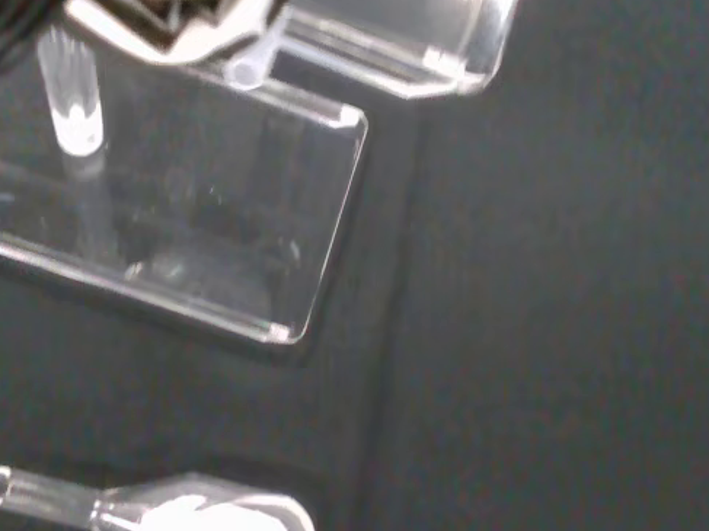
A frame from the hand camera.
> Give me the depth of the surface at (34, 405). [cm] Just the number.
29.4
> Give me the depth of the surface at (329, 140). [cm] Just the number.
34.4
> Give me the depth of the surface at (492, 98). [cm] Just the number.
36.8
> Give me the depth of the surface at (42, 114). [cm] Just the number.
32.0
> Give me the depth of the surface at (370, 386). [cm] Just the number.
32.3
